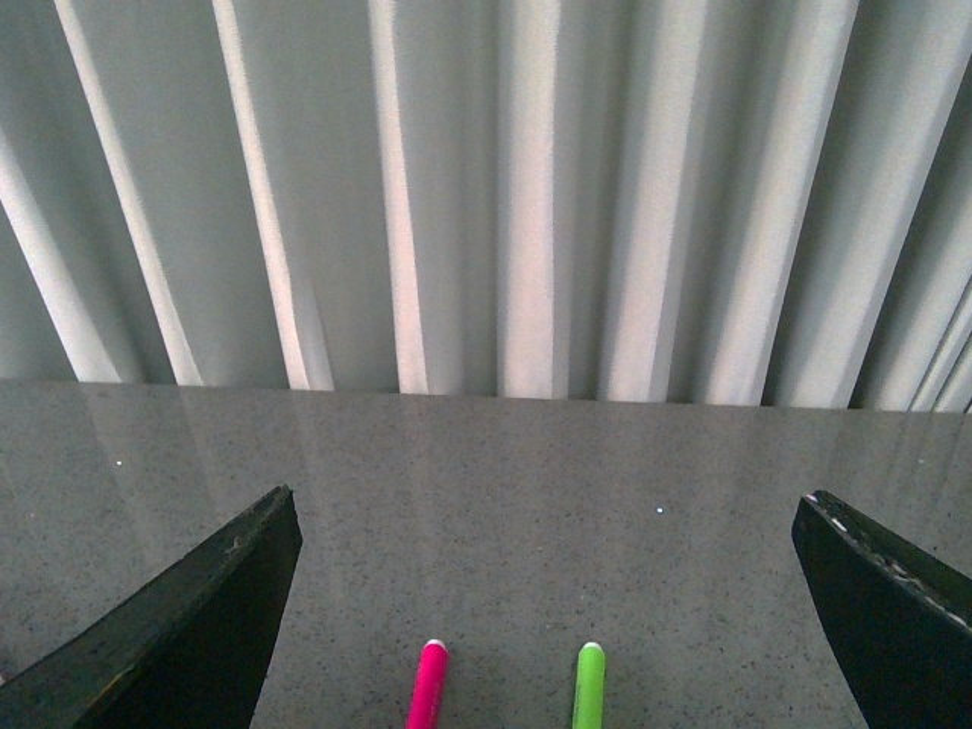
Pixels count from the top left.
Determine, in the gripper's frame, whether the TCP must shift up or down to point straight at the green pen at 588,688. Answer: down
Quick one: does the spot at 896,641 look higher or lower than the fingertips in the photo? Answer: lower
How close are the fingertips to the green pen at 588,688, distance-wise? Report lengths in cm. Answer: 30.1 cm
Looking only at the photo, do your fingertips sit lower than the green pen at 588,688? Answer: no
